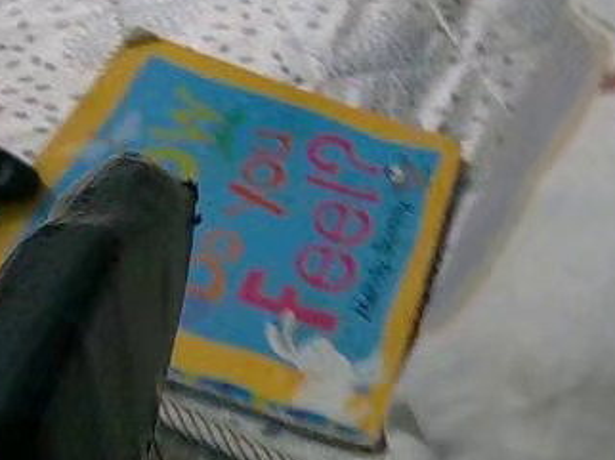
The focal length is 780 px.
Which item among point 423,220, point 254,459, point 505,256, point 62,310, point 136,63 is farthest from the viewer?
point 136,63

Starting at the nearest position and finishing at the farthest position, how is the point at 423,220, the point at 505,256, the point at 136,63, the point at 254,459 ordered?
the point at 505,256, the point at 254,459, the point at 423,220, the point at 136,63

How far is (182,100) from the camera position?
42.3 cm

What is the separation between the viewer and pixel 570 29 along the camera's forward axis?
1.028 feet

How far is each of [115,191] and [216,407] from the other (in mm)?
243

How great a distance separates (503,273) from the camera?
0.808ft

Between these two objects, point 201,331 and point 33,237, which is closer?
point 33,237

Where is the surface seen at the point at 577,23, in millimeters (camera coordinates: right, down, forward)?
(111, -85, 309)

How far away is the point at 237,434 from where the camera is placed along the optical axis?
1.023ft

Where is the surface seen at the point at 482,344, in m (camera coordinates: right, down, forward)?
(0.054, 0.035, 0.243)

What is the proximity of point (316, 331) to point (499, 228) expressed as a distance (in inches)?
4.17

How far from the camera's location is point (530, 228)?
0.24 m

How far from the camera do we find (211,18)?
1.593ft

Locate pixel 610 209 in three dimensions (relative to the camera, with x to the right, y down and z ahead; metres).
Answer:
(0.090, -0.006, 0.228)

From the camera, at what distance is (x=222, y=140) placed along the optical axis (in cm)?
40.4

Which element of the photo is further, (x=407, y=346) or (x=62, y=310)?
(x=407, y=346)

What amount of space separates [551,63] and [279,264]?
0.15m

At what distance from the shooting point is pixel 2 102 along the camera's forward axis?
1.443ft

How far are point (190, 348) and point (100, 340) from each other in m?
0.27

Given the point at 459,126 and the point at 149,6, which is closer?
the point at 459,126

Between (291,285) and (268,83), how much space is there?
5.37 inches

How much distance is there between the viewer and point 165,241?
93 mm
